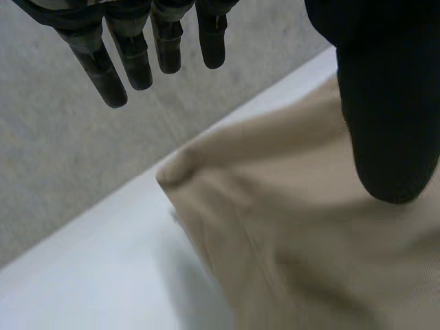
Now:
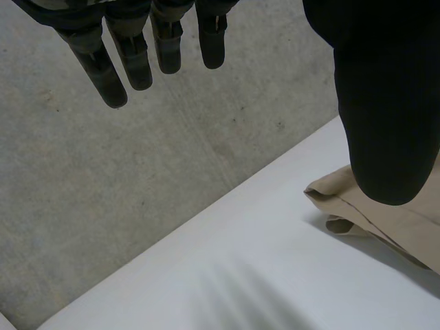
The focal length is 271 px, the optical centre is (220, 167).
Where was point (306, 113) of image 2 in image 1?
[264, 65]
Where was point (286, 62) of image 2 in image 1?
[242, 5]
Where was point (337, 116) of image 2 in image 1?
[296, 70]
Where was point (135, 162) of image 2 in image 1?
[64, 111]
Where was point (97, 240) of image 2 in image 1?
[20, 204]
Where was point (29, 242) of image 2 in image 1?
out of view
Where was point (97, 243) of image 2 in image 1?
[20, 206]
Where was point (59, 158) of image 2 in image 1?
out of view
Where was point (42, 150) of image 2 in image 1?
out of view
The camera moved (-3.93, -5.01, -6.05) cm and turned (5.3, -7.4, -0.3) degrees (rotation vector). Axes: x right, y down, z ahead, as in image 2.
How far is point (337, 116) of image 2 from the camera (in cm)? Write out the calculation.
Same point in image 1: (296, 70)
Lens distortion: small
With the camera's turn undone = (296, 70) rotated by (-5.3, 7.4, 0.3) degrees = (333, 94)
Disparity in y = 94 − 116 = -22 px
Pixels from centre = 94 − 167 = -73 px
Depth = (focal length × move down − pixels from centre × move ahead) / disparity = (271 × (-5.01) − (-73) × (-6.05)) / (-22) = (-1357.71 − 441.65) / (-22) = -1799.36 / (-22) = 81.8 cm
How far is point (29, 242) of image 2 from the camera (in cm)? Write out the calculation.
Same point in image 1: out of view, so can't triangulate
Estimated depth ≈ 58.0 cm
